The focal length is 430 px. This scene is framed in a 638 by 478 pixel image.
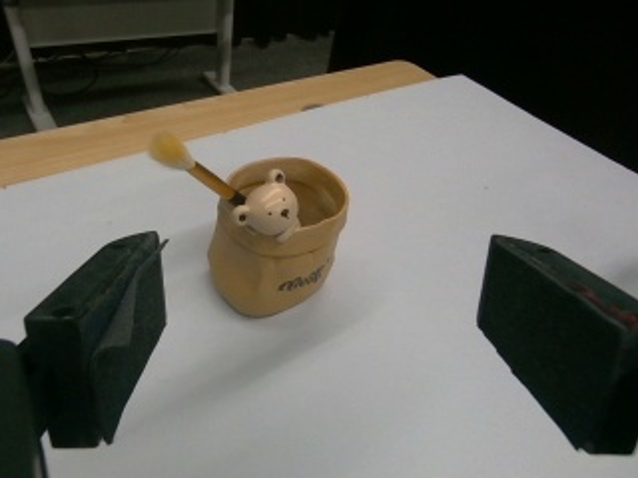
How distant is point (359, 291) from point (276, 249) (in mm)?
100

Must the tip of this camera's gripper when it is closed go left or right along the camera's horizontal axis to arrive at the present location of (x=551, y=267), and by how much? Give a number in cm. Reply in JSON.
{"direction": "right", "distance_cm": 4.5}

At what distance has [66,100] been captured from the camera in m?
1.554

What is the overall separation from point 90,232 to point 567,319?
311 millimetres

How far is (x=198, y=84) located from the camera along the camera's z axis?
1825 mm

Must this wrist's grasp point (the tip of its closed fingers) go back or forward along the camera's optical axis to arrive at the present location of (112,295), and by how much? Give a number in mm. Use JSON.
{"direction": "back", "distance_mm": 43}

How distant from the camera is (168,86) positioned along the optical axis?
1.767m

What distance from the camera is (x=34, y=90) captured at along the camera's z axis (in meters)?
1.367

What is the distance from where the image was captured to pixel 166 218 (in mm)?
331

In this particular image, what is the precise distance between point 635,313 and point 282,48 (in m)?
2.445

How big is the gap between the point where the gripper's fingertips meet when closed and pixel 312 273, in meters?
0.160

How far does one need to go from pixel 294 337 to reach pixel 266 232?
90 mm

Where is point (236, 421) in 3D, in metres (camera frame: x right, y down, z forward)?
(-0.046, 0.100, 0.234)

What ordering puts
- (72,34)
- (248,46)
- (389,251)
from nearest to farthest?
(389,251) → (72,34) → (248,46)

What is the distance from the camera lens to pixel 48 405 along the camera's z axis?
0.063 m

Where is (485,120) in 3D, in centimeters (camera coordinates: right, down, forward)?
(20.4, -14.6, 55.3)

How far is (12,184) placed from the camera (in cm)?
34.7

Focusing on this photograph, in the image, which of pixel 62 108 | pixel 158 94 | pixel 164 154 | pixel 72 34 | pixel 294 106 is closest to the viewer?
pixel 164 154

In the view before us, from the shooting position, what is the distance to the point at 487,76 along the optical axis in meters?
1.015

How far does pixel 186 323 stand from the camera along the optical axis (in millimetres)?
270

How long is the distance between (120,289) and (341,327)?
231 millimetres

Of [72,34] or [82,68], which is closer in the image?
[72,34]

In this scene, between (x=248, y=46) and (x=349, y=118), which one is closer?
(x=349, y=118)

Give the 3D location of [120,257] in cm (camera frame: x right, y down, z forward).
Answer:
(-3.9, 0.4, 8.1)

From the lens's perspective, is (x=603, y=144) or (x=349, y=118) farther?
(x=603, y=144)

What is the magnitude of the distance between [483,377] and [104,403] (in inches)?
10.66

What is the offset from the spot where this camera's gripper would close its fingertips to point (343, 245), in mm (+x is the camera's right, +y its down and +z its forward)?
(20, -2, 235)
